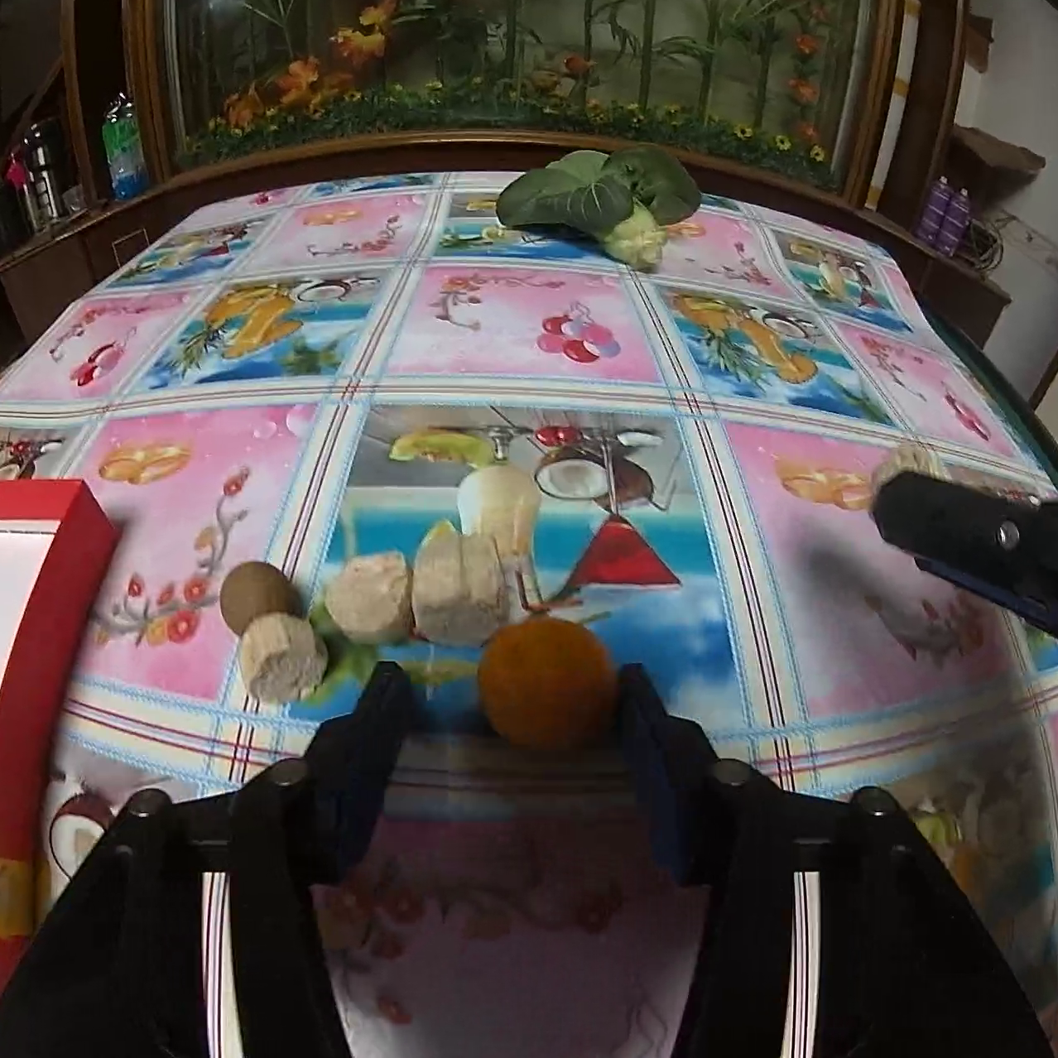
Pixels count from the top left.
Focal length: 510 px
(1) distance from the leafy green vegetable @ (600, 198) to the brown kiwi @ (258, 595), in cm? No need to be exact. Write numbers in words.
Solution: Thirty-one centimetres.
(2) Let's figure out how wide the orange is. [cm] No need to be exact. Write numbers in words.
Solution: Three centimetres.
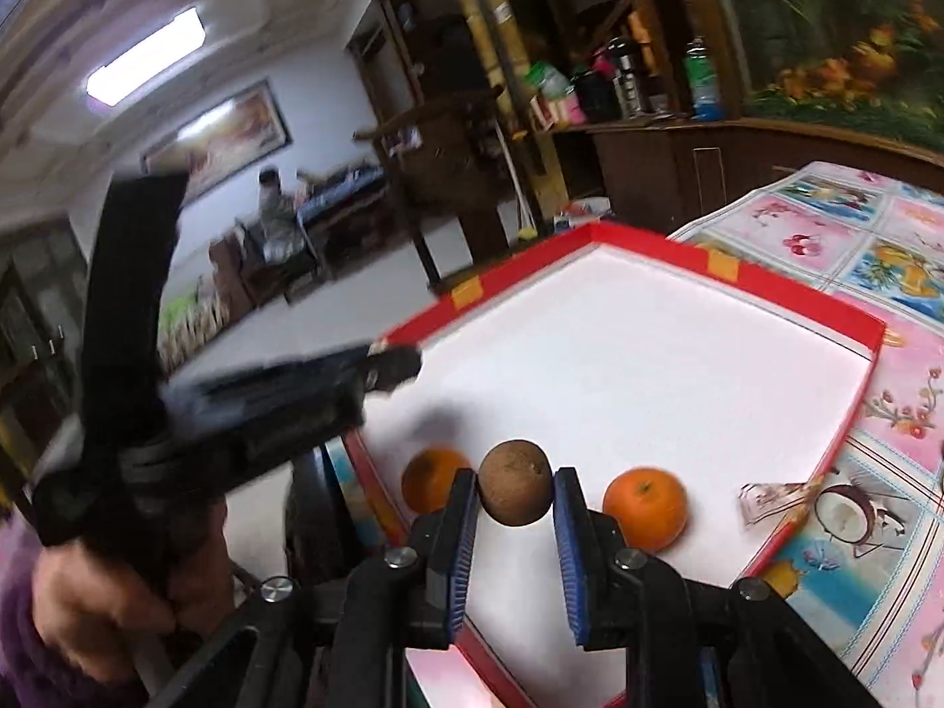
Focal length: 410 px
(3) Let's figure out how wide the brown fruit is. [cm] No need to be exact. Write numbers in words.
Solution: Two centimetres.
